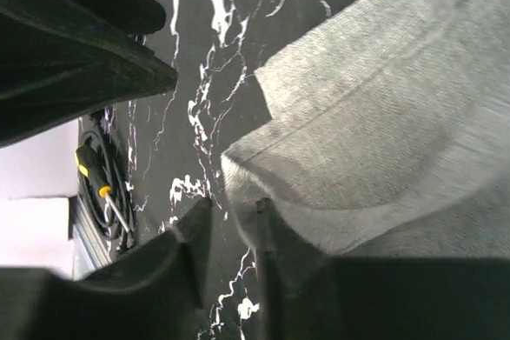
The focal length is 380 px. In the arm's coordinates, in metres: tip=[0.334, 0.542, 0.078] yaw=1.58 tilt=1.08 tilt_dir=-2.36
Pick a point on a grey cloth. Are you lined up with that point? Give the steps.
Grey cloth: pixel (433, 150)
Where the gripper would land if it went straight down: (298, 189)
Offset right in the image ≈ 0.053 m
Offset up in the image ≈ 0.024 m
Image right, in the arm's axes = (cos(yaw), sin(yaw)) = (cos(1.58), sin(1.58)) = (-0.009, 1.000)
Image up, in the arm's axes = (-sin(yaw), cos(yaw)) = (-1.000, -0.009)
Move = offset right * image right + offset up * image up = 0.053 * (-0.009, 1.000) + 0.024 * (-1.000, -0.009) = (-0.024, 0.053) m
New position = tip + move = (0.334, 0.542) + (-0.024, 0.053) = (0.310, 0.595) m
Length of the move = sqrt((-0.024)^2 + 0.053^2) = 0.058 m
Lined up (within 0.02 m)? 0.058 >= 0.02, so no
